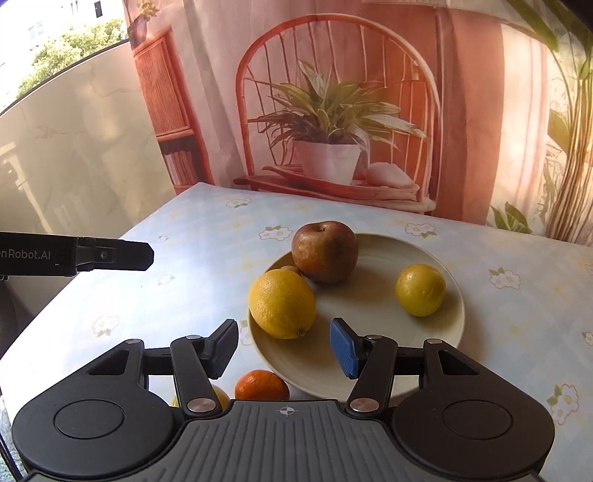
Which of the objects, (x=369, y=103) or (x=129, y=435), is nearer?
(x=129, y=435)

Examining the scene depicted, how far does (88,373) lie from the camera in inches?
2.43

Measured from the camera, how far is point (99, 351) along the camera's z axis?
0.260 metres

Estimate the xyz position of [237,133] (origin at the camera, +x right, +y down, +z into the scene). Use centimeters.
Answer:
(-10.5, -28.5, 58.1)

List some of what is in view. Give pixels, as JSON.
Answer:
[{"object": "cream plate", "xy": [437, 334]}]

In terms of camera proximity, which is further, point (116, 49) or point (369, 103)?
point (116, 49)

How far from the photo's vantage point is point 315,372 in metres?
0.211

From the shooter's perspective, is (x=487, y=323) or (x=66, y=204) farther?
(x=66, y=204)

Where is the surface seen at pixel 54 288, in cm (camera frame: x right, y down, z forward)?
(-101.5, 13.1, 91.0)

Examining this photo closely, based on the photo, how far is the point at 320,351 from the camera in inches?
8.92

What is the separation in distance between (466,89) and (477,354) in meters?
0.386

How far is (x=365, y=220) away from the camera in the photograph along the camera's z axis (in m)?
0.385

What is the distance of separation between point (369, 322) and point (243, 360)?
11.9 cm

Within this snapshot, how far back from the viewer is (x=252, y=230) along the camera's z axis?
40.3 cm

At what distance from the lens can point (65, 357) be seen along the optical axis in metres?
0.256

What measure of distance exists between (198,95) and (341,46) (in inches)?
13.87

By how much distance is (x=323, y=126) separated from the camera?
1.551 ft

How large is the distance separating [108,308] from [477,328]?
1.429 feet
